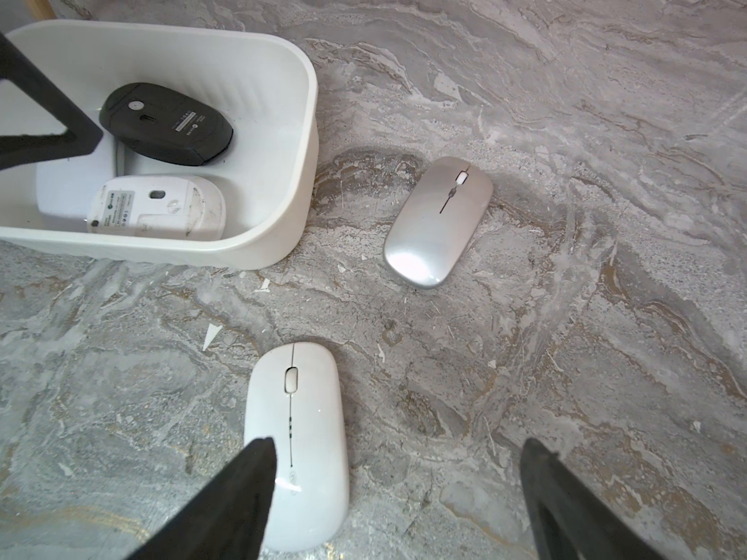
the black mouse at (168,127) lateral offset from jaws (mm; use signs: + is right) = -186
the white mouse at (292,413) offset left or right of the fingertips (mm; use signs: + is right) = -65
Image-frame vertical shift to point the fingers at the black mouse at (168,127) = up
the black mouse at (168,127) approach depth from the jaw tips (mm) = 210
jaw tips to the white mouse at (292,413) forward along the gripper's pointing direction (mm) = 73
